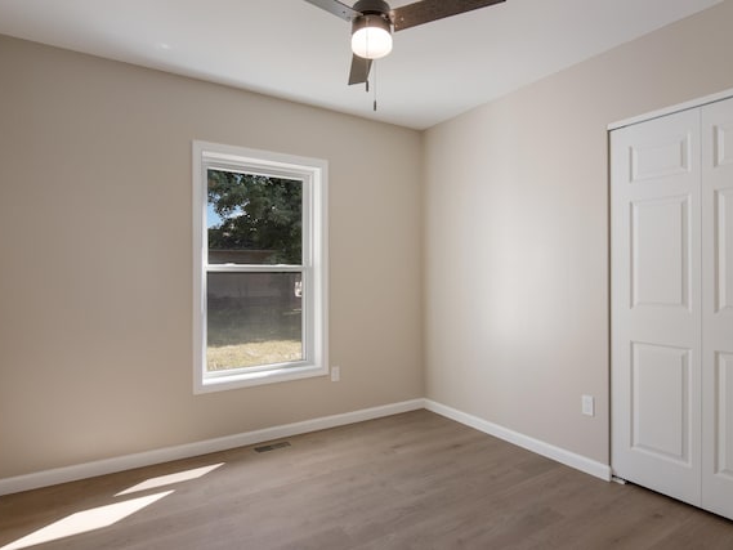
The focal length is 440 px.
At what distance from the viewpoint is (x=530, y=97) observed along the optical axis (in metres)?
3.24

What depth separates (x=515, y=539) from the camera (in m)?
2.14

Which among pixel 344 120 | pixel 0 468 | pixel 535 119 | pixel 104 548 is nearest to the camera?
pixel 104 548

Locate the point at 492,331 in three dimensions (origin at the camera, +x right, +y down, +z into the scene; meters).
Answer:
(1.02, 0.46, 3.57)

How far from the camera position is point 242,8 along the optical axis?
7.65ft

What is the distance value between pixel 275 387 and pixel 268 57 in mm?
2363

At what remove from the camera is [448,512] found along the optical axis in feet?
7.82

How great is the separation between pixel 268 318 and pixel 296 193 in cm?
107

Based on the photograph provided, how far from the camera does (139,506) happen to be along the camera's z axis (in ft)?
8.06

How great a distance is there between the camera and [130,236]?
9.70 feet

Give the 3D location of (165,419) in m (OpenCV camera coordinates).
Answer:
(-1.37, 0.98, 3.05)

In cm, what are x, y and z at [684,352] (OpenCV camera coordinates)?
(175, 42, 241)

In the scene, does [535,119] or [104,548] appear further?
[535,119]

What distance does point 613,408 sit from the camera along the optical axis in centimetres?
274

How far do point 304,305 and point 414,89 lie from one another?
193 centimetres

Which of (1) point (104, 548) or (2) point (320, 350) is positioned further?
(2) point (320, 350)

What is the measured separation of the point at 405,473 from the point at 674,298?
1.90 m

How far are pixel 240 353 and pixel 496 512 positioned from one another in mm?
2105

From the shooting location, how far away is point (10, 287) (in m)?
2.62

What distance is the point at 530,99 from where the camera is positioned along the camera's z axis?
128 inches

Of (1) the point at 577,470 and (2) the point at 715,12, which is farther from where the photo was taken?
(1) the point at 577,470

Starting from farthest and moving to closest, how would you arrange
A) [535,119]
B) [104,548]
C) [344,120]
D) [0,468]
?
[344,120]
[535,119]
[0,468]
[104,548]

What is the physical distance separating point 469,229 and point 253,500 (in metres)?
2.58
